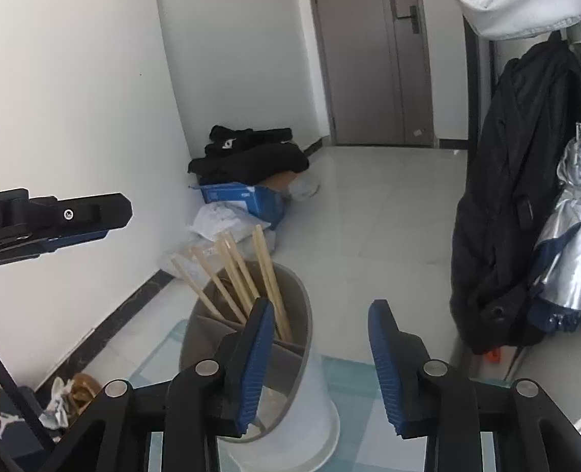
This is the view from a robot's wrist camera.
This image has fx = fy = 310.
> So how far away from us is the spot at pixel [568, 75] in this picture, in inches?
Depth: 7.8 inches.
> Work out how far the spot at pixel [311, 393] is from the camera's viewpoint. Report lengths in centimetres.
Roughly 18.9 centimetres from the viewpoint.
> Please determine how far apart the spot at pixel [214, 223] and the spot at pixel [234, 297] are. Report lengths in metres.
It's about 1.077 metres.
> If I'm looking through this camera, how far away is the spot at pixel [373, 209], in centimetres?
Around 148.8 centimetres.
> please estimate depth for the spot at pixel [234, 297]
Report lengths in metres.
That's 0.239 metres.
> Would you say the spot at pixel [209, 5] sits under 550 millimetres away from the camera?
no
